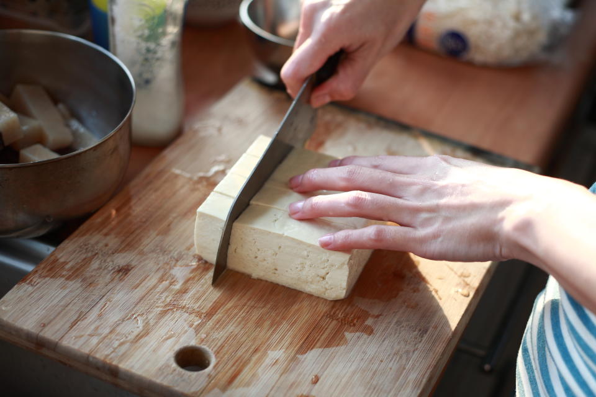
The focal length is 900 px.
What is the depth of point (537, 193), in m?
0.544
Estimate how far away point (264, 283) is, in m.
0.650
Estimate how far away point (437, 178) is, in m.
0.604
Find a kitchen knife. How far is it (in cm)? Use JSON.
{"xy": [276, 153], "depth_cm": 67.2}
